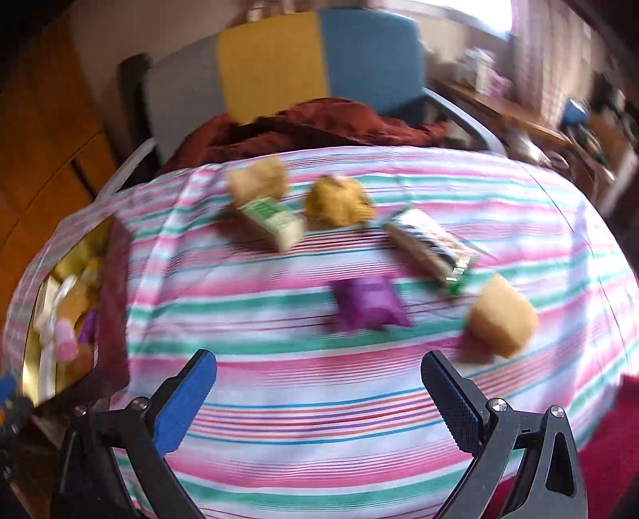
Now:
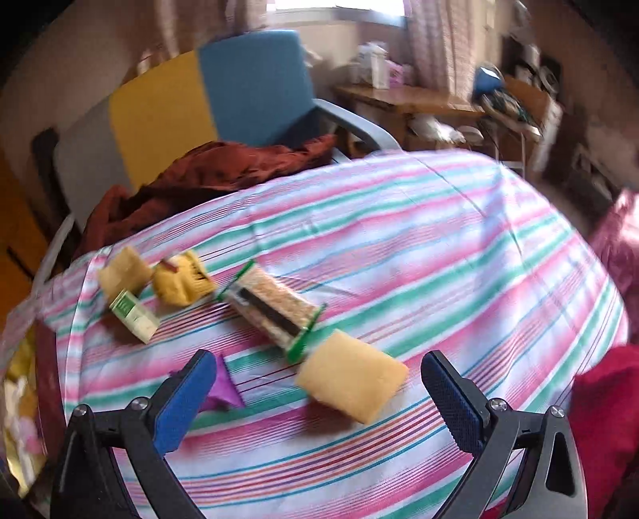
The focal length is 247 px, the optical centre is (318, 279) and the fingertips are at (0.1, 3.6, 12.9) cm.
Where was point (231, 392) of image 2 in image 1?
[399, 312]
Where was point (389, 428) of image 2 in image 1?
[517, 368]
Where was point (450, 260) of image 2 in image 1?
[552, 255]
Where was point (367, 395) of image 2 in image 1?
[520, 331]
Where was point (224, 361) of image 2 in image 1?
[389, 283]
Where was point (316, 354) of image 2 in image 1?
[484, 290]
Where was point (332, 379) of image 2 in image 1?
[499, 312]
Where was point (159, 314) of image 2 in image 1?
[306, 228]
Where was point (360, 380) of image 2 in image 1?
[517, 314]
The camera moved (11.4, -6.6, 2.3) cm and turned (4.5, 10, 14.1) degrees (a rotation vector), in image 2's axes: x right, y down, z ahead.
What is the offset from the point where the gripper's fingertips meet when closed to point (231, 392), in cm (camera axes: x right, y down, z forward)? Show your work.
In image 1: (399, 312)
Lens distortion: too large to triangulate
Depth: about 17.9 cm
Right of the camera: about -7.2 cm
Down from the camera: about 9.3 cm
Offset = (right, down, depth) - fingertips = (-7.2, 9.3, 17.9) - (0.1, 3.6, 12.9) = (-7.3, 5.7, 5.0) cm
Is that point where the fingertips would close? no
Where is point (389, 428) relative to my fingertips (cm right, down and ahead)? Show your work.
In image 1: (517, 368)
Lens distortion: too large to triangulate
Depth: about 16.4 cm
Right of the camera: about 5.7 cm
Down from the camera: about 11.8 cm
Offset = (right, down, depth) - fingertips = (5.7, 11.8, 16.4) - (0.1, 3.6, 12.9) = (5.6, 8.2, 3.5) cm
Is that point where the fingertips would close? no
